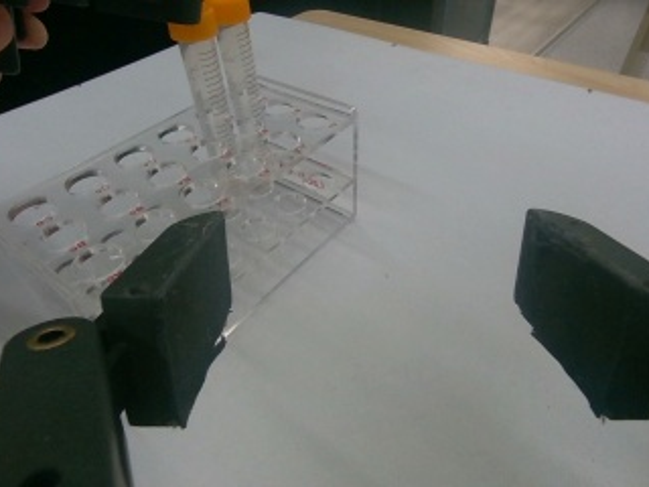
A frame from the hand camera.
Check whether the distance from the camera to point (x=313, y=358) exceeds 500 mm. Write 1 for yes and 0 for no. 0
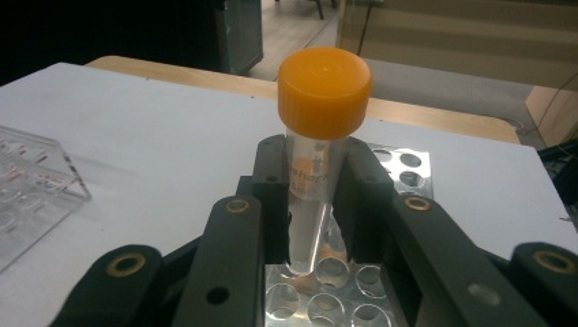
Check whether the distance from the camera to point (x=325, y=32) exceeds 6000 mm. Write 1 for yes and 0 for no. 0
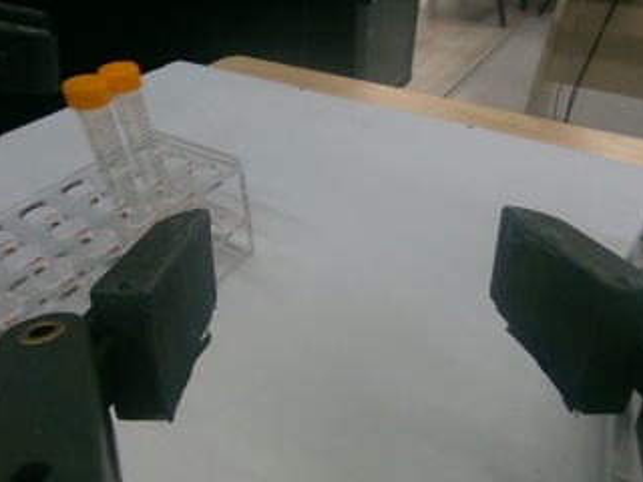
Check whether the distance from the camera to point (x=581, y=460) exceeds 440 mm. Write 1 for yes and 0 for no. 0
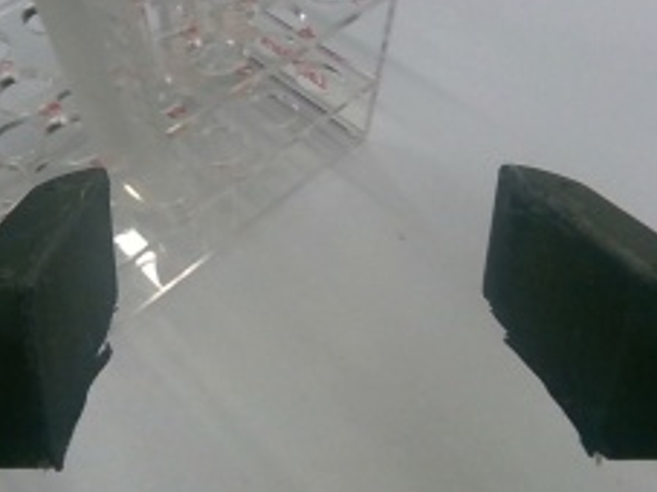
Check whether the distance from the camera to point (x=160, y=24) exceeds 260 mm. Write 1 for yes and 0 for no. 0
